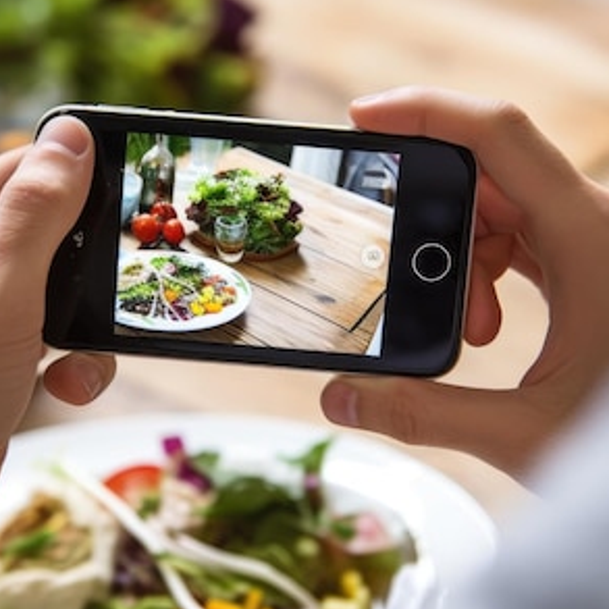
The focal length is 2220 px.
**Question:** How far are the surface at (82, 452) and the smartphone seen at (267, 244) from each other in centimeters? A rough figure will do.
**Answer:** 16 cm

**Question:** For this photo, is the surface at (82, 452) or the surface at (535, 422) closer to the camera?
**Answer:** the surface at (535, 422)

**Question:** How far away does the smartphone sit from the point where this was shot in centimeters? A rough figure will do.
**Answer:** 69 cm

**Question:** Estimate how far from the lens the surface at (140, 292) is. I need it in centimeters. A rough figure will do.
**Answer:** 70 cm

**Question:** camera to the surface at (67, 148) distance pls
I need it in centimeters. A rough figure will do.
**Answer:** 67 cm

